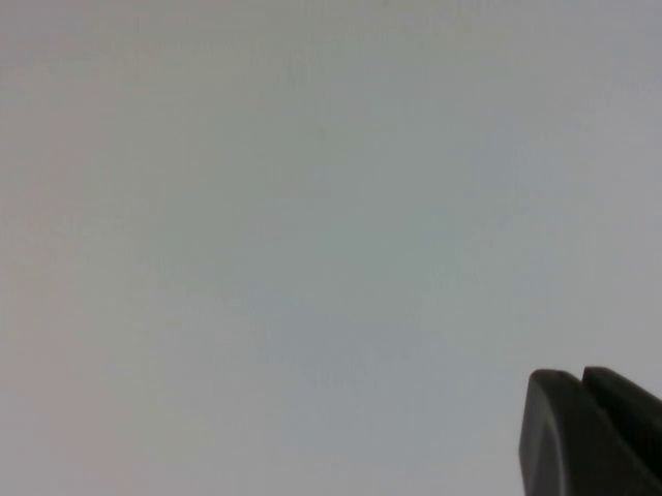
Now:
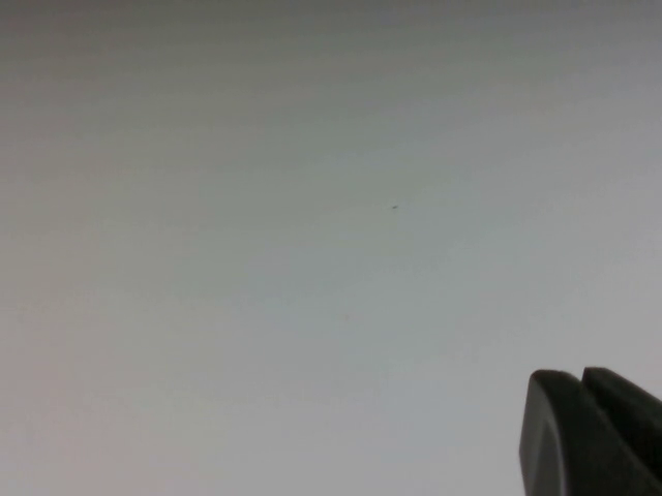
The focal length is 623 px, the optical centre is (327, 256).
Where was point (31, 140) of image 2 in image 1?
out of view
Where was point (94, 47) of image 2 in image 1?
out of view
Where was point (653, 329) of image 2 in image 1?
out of view
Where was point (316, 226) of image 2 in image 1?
out of view
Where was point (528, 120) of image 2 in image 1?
out of view
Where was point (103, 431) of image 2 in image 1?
out of view
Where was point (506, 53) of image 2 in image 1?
out of view
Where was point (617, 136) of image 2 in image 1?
out of view
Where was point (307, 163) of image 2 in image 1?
out of view
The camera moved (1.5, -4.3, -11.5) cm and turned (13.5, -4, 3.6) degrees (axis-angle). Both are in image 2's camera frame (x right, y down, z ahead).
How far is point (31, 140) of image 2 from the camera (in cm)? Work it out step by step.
In image 1: out of view, so can't triangulate
Depth ≈ 47.8 cm
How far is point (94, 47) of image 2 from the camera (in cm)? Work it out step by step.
In image 1: out of view, so can't triangulate
Depth ≈ 50.9 cm
